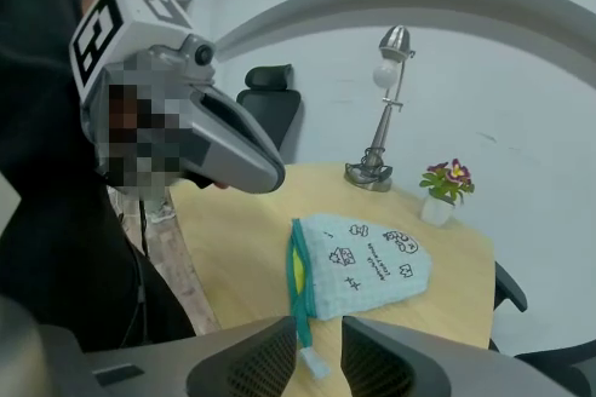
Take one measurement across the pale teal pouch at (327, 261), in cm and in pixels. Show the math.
Physical size ≈ 14.8 cm
Edges: (292, 220), (368, 310)
Size in pixels = √((368 - 292)² + (310 - 220)²) = 118 px
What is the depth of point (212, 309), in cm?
16.5
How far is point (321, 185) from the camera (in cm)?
47.1
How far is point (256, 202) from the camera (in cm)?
34.5
